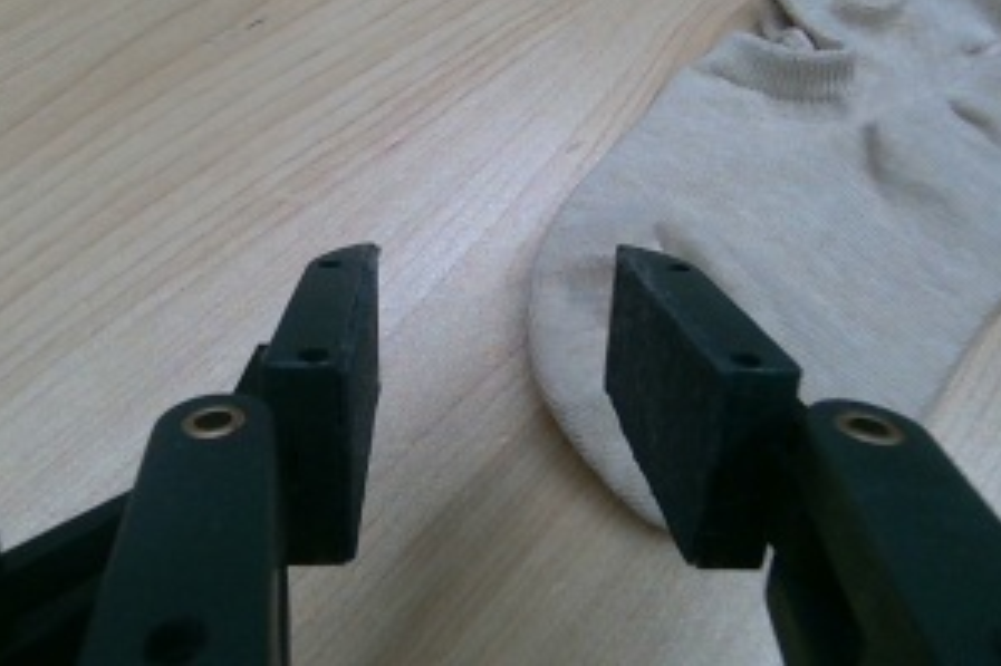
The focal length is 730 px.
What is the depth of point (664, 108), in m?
0.182
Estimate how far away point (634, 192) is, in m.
0.169
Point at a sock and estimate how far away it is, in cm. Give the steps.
Pixel: (841, 162)
Endpoints: (660, 95), (955, 363)
Size in pixels = √((955 - 660)² + (363 - 95)²) = 399 px
Real size ≈ 8.7 cm
Distance from the camera = focal length × real size / size in pixels = 730 × 8.7 / 399 = 15.9 cm
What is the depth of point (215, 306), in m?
0.157
